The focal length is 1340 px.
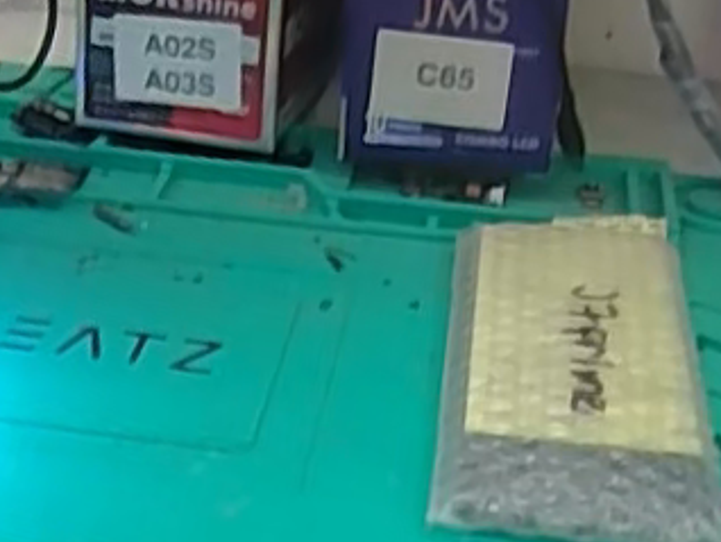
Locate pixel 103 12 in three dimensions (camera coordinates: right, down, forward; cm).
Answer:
(-11.6, -11.6, 59.3)

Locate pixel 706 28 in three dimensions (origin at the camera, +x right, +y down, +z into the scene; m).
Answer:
(0.191, -0.134, 0.736)

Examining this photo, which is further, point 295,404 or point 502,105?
point 502,105

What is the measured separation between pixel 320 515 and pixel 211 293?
13.8 centimetres

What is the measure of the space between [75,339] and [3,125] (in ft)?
0.61

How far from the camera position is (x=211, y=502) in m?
0.42

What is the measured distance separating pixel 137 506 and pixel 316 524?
2.17 inches

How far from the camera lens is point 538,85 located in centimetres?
58.6

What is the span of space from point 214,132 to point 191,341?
0.471 ft

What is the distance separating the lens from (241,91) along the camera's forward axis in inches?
23.39

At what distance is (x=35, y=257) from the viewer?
1.763ft

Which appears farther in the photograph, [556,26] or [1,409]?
[556,26]

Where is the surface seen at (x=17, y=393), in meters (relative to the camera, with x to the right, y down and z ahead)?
(-0.118, 0.042, 0.461)

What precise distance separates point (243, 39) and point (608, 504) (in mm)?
275

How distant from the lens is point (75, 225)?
563mm

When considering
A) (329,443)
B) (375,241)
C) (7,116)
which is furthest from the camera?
(7,116)

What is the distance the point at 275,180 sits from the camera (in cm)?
59.6

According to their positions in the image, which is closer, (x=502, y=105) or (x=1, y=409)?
(x=1, y=409)

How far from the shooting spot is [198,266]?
537 mm

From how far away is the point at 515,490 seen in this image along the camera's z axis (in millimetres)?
411

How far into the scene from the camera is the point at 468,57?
581mm

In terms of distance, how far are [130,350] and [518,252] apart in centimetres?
15.3

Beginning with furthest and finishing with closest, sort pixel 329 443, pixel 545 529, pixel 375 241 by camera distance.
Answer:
pixel 375 241 → pixel 329 443 → pixel 545 529
